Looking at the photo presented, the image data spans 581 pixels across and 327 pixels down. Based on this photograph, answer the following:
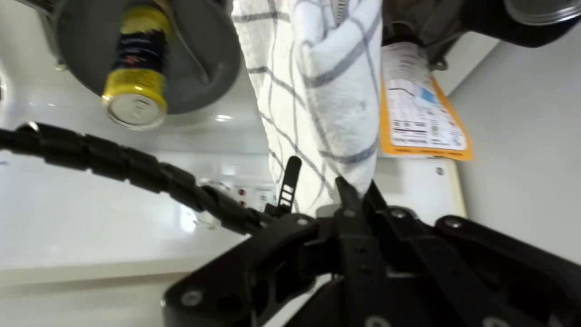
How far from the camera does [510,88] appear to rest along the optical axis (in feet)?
1.85

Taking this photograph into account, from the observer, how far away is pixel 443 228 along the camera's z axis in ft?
0.39

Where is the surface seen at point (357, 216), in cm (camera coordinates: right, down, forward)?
(2.5, 2.0, 12.6)

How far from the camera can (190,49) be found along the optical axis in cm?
42.8

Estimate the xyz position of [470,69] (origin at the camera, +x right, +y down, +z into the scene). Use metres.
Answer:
(0.328, -0.176, 0.616)

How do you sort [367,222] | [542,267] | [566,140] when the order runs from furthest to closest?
[566,140]
[367,222]
[542,267]

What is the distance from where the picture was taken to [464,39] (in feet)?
1.81

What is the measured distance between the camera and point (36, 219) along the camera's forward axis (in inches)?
20.42

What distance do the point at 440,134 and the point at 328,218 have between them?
0.36 metres

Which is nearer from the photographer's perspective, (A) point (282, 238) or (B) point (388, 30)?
(A) point (282, 238)

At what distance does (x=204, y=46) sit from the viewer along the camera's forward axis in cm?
43.5

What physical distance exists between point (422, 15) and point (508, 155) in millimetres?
288

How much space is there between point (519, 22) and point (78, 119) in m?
0.64

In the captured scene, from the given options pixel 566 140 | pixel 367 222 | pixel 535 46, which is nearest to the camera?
pixel 367 222

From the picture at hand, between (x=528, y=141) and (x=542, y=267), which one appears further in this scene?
(x=528, y=141)

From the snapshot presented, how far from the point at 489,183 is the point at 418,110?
0.916 ft

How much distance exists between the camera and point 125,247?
0.54m

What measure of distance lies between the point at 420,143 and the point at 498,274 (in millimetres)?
340

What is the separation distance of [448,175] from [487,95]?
16.3 centimetres

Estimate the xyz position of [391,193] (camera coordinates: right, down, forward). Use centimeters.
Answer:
(18.3, 5.3, 61.7)

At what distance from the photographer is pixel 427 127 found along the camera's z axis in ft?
1.44

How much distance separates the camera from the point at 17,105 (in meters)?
0.52
